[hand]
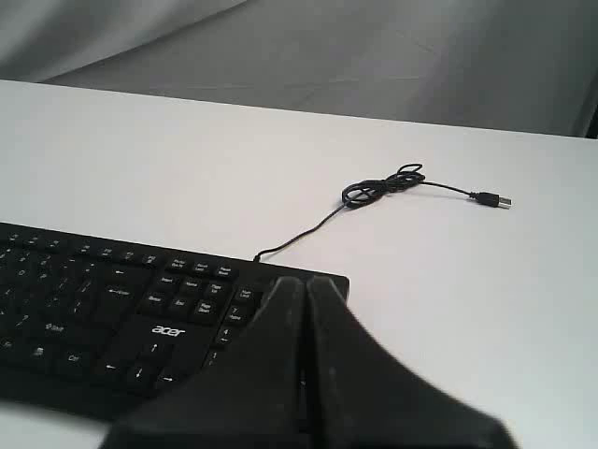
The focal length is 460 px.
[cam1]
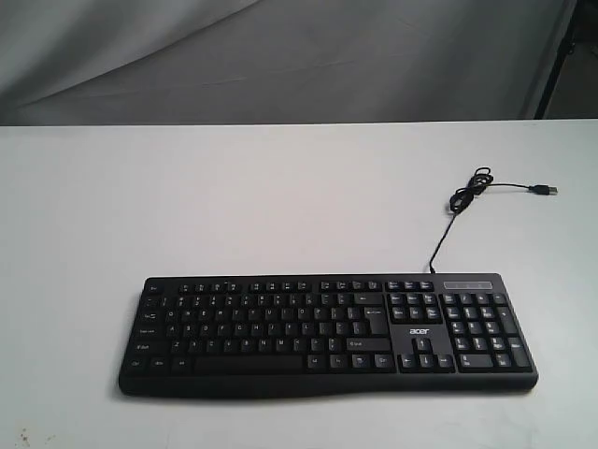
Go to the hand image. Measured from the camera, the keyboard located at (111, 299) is 0.33 metres away.
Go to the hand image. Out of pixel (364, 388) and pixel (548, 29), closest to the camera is pixel (364, 388).
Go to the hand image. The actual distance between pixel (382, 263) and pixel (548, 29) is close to 0.77 metres.
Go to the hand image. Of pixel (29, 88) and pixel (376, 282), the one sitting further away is pixel (29, 88).
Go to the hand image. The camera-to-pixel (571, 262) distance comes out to 0.40 metres.
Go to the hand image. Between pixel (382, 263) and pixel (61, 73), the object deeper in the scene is pixel (61, 73).
